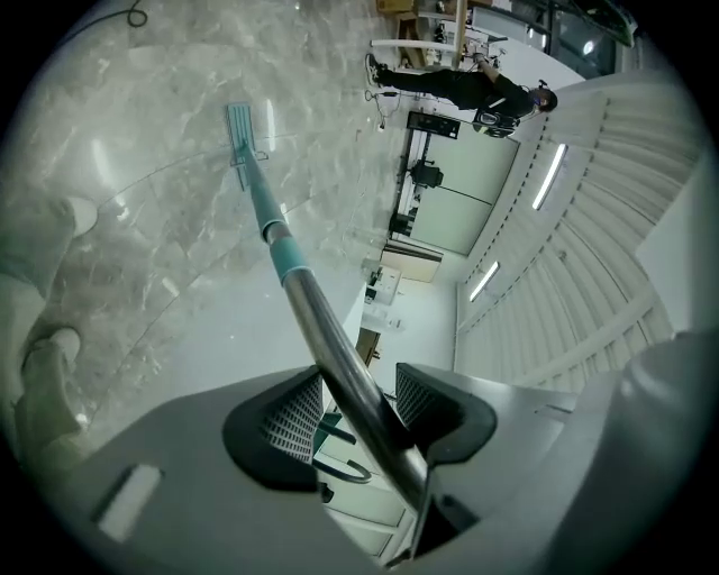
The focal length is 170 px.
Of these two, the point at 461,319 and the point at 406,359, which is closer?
the point at 406,359

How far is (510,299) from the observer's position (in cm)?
261.2

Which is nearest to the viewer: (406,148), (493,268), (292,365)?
(292,365)

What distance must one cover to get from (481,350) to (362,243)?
3.246 metres

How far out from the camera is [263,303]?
25.65 inches

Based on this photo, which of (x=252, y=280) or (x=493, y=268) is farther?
(x=493, y=268)

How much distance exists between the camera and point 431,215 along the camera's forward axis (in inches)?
173.85

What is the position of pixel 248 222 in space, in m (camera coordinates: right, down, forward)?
(-0.507, -0.290, 0.668)

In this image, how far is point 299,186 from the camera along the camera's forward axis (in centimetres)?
89.1

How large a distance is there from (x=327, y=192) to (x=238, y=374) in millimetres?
1271

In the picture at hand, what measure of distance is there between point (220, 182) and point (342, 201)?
1140 millimetres

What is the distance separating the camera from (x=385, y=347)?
385.0 centimetres

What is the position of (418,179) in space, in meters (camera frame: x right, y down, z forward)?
(1.423, -2.606, 3.595)

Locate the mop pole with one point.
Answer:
[296,276]

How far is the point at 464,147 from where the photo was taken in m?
2.903

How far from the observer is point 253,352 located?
1.693ft

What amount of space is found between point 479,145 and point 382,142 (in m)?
2.934

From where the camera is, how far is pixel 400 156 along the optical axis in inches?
117.89
